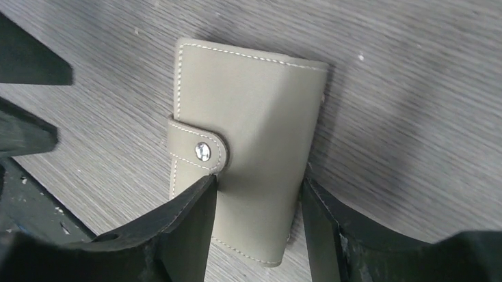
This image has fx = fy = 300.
- How far is the card holder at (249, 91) from the end effector fingertips? (Unit: centimeters) Tell me briefly.
- Distance from the fingertips to the card holder: 4.7 cm.
